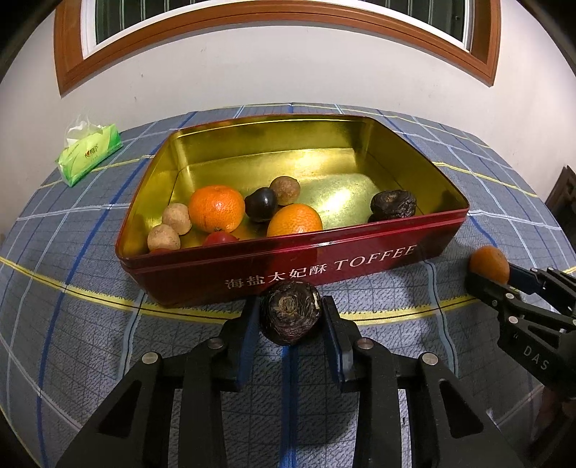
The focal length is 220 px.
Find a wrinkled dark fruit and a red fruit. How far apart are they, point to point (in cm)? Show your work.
Wrinkled dark fruit: at (291, 311), depth ~ 10.6 cm
Red fruit: at (219, 236), depth ~ 13.2 cm
Gap in the image plane ~ 5.8 cm
Depth gap = 13.2 - 10.6 = 2.6 cm
Total distance = sqrt(gap in the image plane**2 + depth gap**2) = sqrt(5.8**2 + 2.6**2) = 6.4 cm
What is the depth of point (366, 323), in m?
0.122
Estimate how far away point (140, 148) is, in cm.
29.1
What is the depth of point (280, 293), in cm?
11.2
